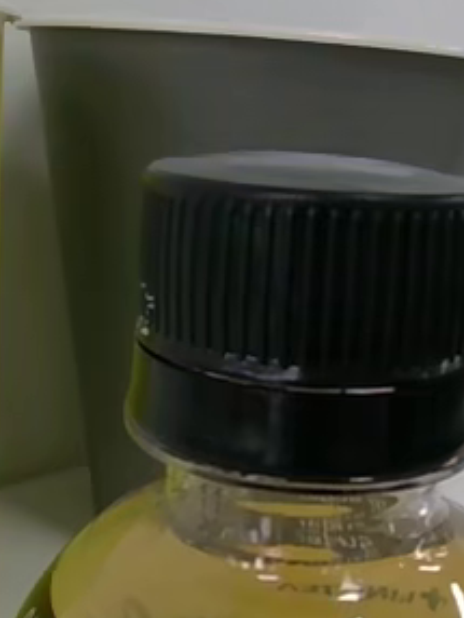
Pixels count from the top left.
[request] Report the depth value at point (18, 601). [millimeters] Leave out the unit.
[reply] 357
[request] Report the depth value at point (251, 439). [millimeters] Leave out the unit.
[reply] 88
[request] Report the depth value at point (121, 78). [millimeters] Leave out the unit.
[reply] 311
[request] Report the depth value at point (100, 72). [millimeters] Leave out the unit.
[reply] 316
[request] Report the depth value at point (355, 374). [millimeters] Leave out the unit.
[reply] 85
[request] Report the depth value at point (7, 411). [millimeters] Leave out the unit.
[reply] 461
